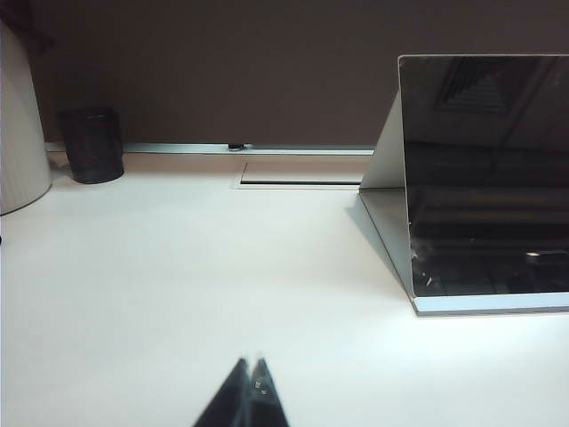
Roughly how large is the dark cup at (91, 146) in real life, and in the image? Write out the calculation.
Actual size ≈ 10.9 cm
Edge pixels: (86, 107), (97, 183)
Apparent size = √((97 - 86)² + (183 - 107)²) = 77 px
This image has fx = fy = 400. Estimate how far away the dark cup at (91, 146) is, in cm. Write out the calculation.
Depth = focal length · actual size / apparent size = 400 · 10.9 / 77 = 56.6 cm
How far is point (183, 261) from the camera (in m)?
0.418
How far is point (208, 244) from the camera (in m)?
0.449
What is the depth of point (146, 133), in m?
0.698
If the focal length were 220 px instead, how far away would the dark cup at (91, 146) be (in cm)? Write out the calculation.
Depth = focal length · actual size / apparent size = 220 · 10.9 / 77 = 31.1 cm
